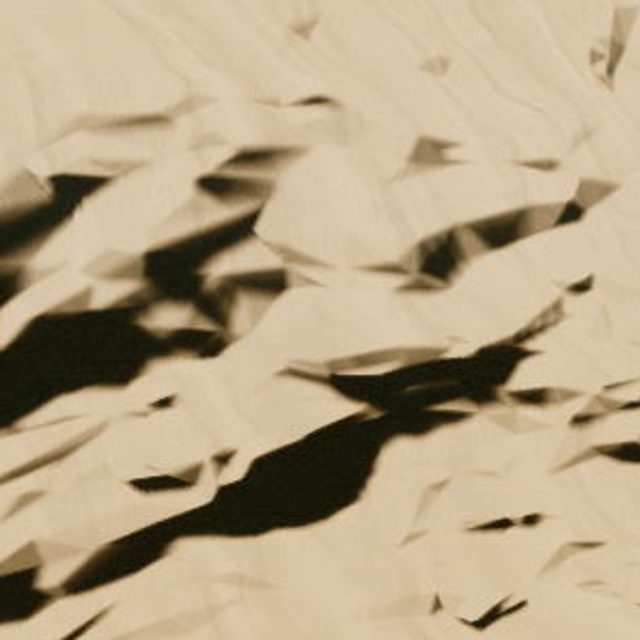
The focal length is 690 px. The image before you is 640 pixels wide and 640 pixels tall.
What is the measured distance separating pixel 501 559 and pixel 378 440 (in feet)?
11.2

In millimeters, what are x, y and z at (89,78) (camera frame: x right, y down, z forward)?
(-3139, -3276, 11241)

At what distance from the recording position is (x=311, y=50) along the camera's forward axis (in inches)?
506

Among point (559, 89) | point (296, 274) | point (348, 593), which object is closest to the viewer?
point (296, 274)

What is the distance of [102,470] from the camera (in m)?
12.9

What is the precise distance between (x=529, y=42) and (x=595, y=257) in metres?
4.86

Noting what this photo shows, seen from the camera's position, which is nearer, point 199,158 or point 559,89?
point 199,158

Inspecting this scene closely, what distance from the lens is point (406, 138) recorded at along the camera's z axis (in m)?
12.2

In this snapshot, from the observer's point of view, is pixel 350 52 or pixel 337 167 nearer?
pixel 337 167

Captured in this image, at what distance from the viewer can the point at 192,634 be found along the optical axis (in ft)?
43.2

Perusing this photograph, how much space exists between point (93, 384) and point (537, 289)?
26.6ft

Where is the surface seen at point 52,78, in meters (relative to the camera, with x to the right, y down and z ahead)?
(-3.66, -3.27, 11.32)

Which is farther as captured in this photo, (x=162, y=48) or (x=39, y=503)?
(x=39, y=503)

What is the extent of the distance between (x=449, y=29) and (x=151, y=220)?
7.31m

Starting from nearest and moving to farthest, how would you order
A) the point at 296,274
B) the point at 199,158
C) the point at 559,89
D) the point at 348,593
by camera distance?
the point at 199,158 < the point at 296,274 < the point at 348,593 < the point at 559,89

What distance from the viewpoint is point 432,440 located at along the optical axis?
41.6 feet

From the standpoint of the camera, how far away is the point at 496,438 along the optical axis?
1281 centimetres

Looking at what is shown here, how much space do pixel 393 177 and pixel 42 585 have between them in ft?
32.0

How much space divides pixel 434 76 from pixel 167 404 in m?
7.68

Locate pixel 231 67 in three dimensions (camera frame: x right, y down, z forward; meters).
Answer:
(-1.20, -3.67, 11.62)

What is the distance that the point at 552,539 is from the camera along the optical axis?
12.3 m

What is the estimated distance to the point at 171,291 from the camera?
477 inches

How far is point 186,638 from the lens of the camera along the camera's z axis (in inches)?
519
